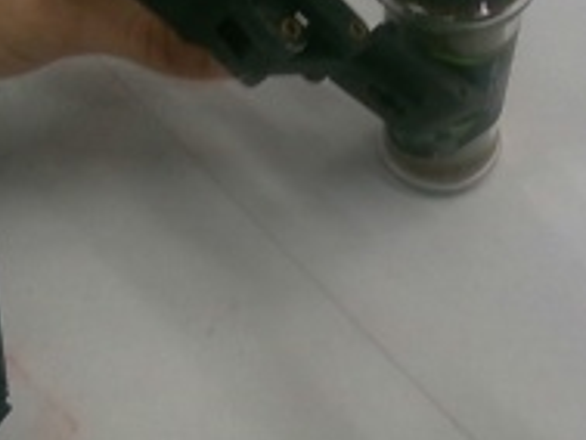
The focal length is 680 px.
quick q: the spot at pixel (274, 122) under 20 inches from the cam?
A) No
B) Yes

B)

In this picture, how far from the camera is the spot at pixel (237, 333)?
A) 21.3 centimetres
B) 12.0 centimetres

A)

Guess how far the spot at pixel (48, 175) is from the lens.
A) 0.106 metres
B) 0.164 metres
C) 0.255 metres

C)

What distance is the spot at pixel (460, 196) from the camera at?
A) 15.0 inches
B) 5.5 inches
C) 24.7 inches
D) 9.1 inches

D)

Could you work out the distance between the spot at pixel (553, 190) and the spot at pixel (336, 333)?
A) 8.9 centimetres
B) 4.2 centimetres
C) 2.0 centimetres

A)

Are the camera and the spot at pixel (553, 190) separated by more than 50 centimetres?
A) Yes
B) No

B)

